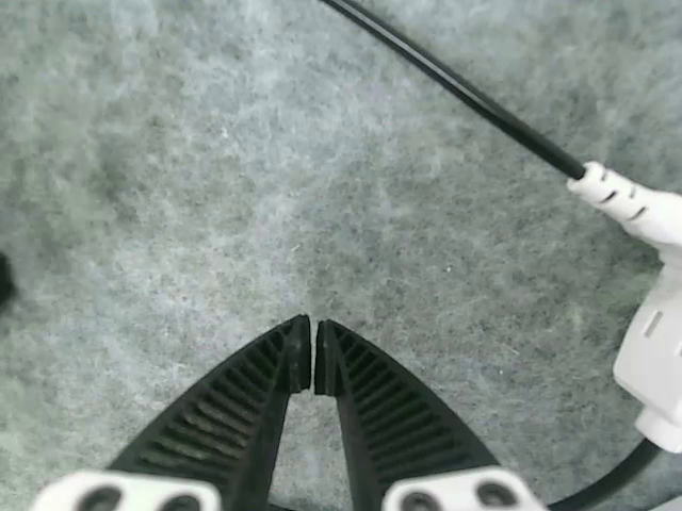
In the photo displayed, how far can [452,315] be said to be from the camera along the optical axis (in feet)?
0.433

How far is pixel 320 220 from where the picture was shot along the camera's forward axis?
0.414ft

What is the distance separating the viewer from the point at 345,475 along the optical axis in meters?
0.144

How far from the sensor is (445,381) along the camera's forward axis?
5.37 inches

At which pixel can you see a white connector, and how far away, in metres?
[650, 341], 0.121 metres

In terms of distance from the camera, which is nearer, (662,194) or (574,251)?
(662,194)

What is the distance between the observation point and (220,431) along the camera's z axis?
87 millimetres

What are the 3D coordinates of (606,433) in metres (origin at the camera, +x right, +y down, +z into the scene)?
(0.078, 0.053, 0.139)

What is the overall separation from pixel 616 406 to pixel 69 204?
0.520 feet

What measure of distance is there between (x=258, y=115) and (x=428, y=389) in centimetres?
7.5

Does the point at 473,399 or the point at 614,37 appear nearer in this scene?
the point at 614,37

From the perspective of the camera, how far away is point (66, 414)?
0.139m

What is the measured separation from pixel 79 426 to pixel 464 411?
0.110 m

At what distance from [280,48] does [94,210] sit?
0.206 ft

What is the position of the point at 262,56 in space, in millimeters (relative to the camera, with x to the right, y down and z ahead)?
(-18, -46, 116)

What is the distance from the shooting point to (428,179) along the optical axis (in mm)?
123

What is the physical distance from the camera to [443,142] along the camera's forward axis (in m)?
0.121

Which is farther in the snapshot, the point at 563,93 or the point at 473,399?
the point at 473,399
